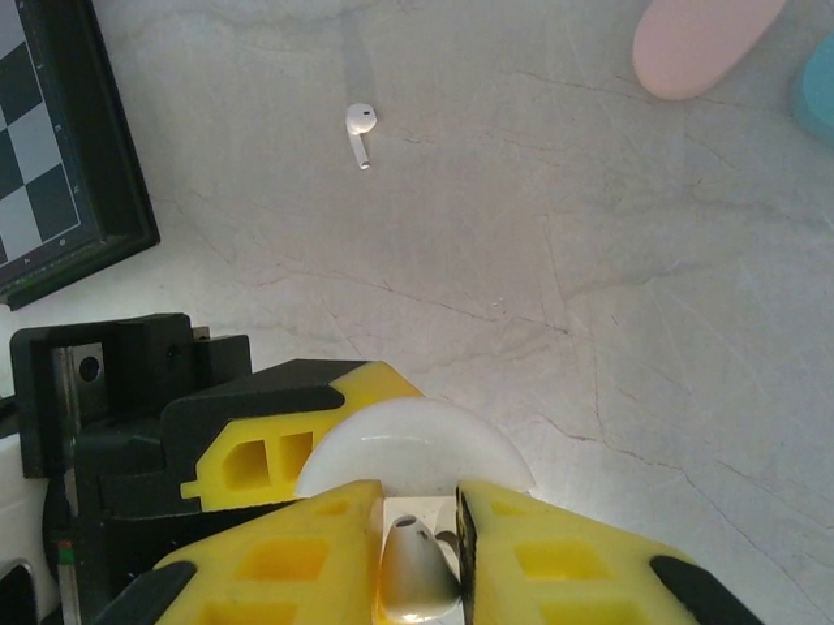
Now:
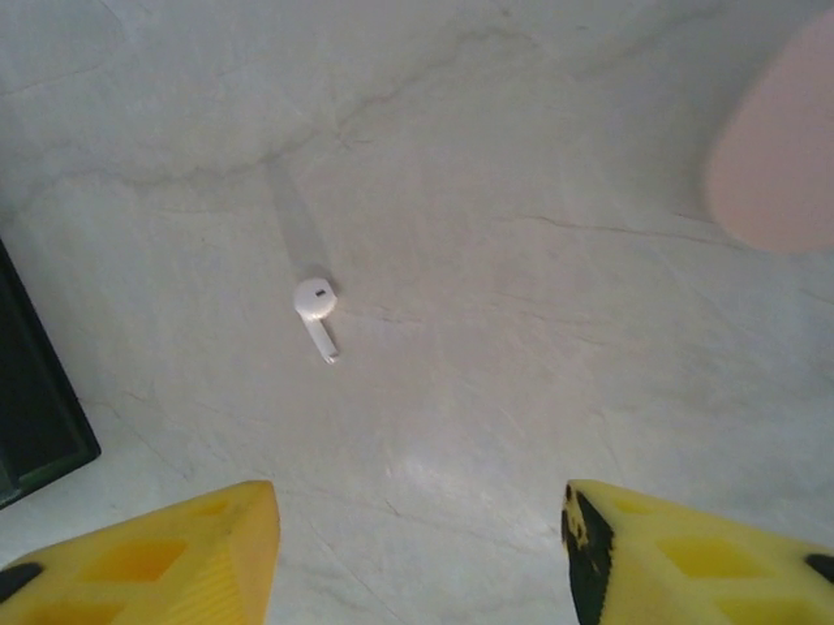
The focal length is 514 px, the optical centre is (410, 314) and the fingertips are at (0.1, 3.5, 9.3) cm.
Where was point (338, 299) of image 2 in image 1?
[377, 122]
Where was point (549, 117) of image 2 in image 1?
[547, 3]
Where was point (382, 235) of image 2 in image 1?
[418, 77]
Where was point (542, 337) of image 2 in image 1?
[516, 159]
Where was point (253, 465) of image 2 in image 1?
[286, 252]
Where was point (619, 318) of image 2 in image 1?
[569, 147]
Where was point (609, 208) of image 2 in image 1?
[575, 70]
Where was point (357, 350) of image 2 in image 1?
[383, 163]
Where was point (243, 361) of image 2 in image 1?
[294, 168]
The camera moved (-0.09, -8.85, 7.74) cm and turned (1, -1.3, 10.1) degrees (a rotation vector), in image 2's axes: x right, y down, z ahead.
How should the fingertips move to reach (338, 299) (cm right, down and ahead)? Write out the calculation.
Match in image 1: (377, 122)
Lens distortion: small
Without the rotation = (377, 122) rotated by (-1, 1.3, -10.1) degrees = (357, 140)
Parallax in y = 140 - 299 = -159 px
Pixels from centre = 140 - 314 = -174 px
Depth = (focal length * move down - pixels from centre * move ahead) / parallax = (514 * (-8.85) - (-174) * 7.74) / (-159) = (-4548.9 - (-1346.76)) / (-159) = -3202.14 / (-159) = 20.1 cm
Right of the camera = (x - centre x) * depth / focal length = (338 - 410) * 20.1 / 514 = -2.8 cm
Down from the camera = (y - centre y) * depth / focal length = (299 - 314) * 20.1 / 514 = -0.6 cm
Offset = (right, down, depth) - fingertips = (-2.8, -0.6, 20.1) - (0.1, 3.5, 9.3) = (-2.9, -4.1, 10.8) cm
Between the fingers? no
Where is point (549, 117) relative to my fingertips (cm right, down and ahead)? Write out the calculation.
Match in image 1: (547, 3)
Lens distortion: small
Without the rotation = (547, 3) rotated by (-1, 1.3, -10.1) degrees = (502, -6)
Parallax in y = -6 - 117 = -123 px
Pixels from centre = -6 - 314 = -320 px
Depth = (focal length * move down - pixels from centre * move ahead) / parallax = (514 * (-8.85) - (-320) * 7.74) / (-123) = (-4548.9 - (-2476.8)) / (-123) = -2072.1 / (-123) = 16.8 cm
Right of the camera = (x - centre x) * depth / focal length = (549 - 410) * 16.8 / 514 = 4.5 cm
Down from the camera = (y - centre y) * depth / focal length = (117 - 314) * 16.8 / 514 = -6.4 cm
Offset = (right, down, depth) - fingertips = (4.5, -6.4, 16.8) - (0.1, 3.5, 9.3) = (4.4, -9.9, 7.5) cm
Between the fingers? no
